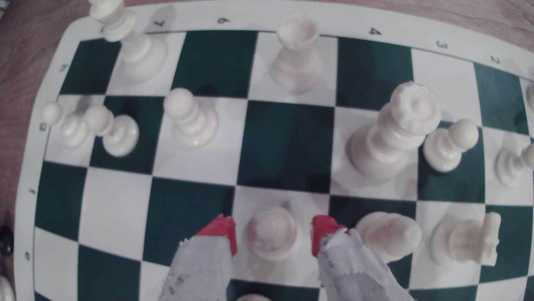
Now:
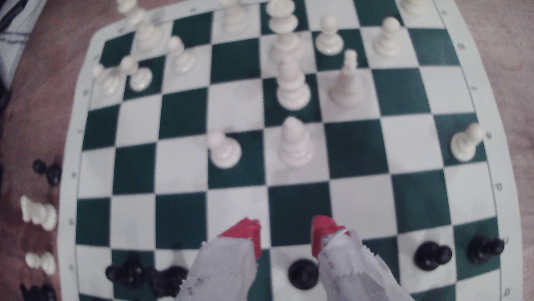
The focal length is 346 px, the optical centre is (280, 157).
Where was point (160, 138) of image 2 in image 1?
[150, 258]
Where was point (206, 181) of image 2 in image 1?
out of view
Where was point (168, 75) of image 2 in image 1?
[167, 142]
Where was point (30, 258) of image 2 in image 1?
out of view
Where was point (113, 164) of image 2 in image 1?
[79, 269]
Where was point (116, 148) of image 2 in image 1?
[82, 246]
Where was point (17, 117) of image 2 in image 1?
out of view
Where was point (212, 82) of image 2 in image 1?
[244, 179]
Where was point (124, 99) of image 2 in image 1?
[95, 163]
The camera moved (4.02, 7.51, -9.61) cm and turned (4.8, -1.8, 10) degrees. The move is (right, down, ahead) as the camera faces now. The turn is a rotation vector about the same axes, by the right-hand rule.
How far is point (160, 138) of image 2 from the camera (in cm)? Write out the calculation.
Match in image 1: (150, 258)
Lens distortion: too large to triangulate
Depth ≈ 22.3 cm
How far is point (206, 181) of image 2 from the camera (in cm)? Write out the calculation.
Match in image 1: out of view, so can't triangulate
Depth ≈ 20.9 cm
